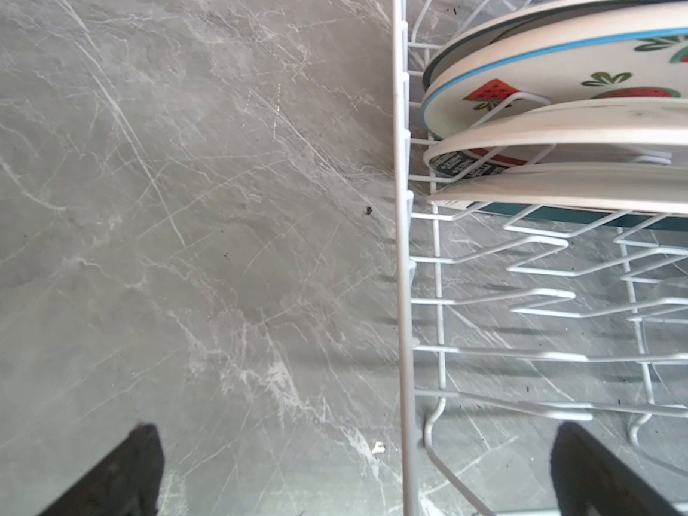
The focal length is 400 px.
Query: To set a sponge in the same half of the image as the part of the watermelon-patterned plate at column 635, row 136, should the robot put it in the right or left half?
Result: right
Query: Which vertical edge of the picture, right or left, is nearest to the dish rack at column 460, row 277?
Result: right
